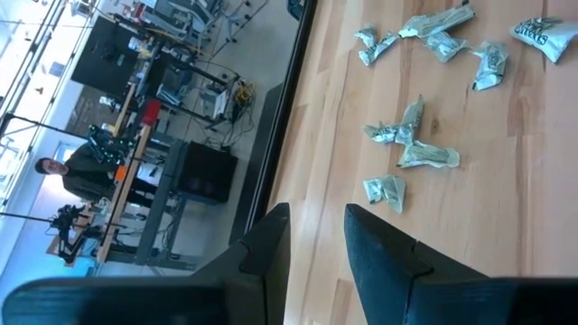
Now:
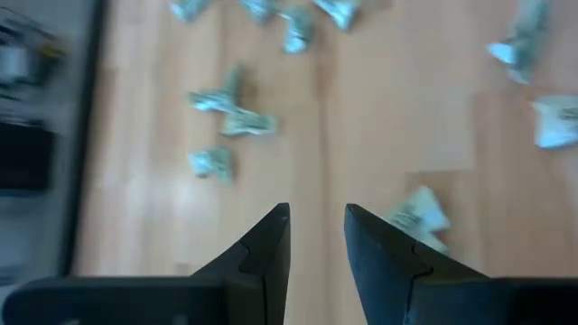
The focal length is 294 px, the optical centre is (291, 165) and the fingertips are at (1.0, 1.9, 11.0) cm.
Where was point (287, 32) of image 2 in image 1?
[478, 68]
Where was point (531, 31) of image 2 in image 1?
out of view
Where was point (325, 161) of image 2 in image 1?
[520, 200]
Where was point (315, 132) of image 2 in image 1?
[508, 169]
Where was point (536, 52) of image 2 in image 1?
out of view
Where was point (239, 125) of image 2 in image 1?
[416, 158]
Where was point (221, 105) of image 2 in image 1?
[399, 138]
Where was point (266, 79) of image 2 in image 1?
[450, 115]
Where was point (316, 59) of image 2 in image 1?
[513, 93]
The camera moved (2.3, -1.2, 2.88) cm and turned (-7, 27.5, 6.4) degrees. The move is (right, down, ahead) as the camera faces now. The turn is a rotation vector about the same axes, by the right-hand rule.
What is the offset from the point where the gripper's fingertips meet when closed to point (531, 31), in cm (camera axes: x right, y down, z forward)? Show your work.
In image 1: out of view, so can't triangulate
Estimated depth ≈ 17.0 cm
Right of the camera ≈ 14.1 cm
Down from the camera ≈ -7.9 cm
From the fingertips = (right, down, depth) − fingertips = (14.1, -7.9, 17.0) − (1.0, 1.9, 11.0) = (13.1, -9.8, 6.0) cm
Between the fingers? no
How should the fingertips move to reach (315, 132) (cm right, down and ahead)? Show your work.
In image 1: (508, 169)
Lens distortion: small, but the point shifts too little to triangulate reliably
Estimated depth ≈ 23.8 cm
Right of the camera = (x − centre x) × depth / focal length = (315 − 291) × 23.8 / 294 = 1.9 cm
Down from the camera = (y − centre y) × depth / focal length = (132 − 165) × 23.8 / 294 = -2.7 cm
From the fingertips = (right, down, depth) − fingertips = (1.9, -2.7, 23.8) − (1.0, 1.9, 11.0) = (0.9, -4.6, 12.8) cm
Between the fingers? no
